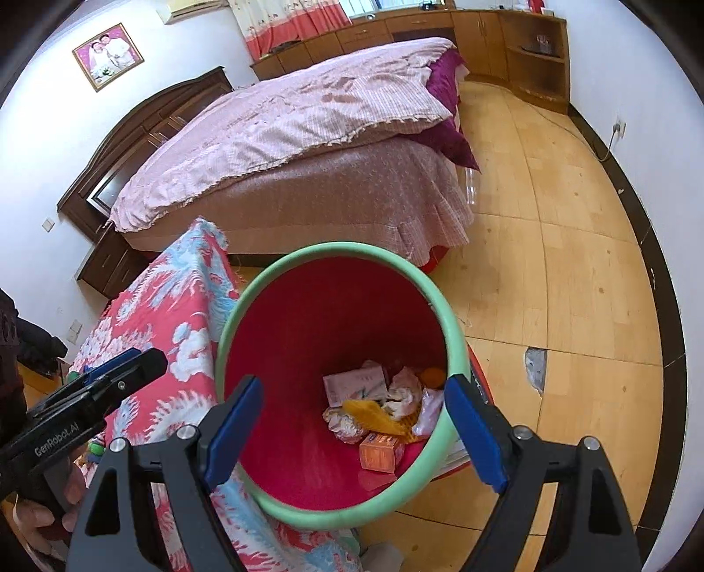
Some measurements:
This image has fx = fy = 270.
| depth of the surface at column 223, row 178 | 67.5cm. |
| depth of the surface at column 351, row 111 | 46.7cm. |
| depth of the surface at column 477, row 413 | 8.4cm. |
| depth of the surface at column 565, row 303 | 62.3cm. |
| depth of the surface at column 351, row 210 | 60.8cm. |
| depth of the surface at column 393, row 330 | 34.3cm. |
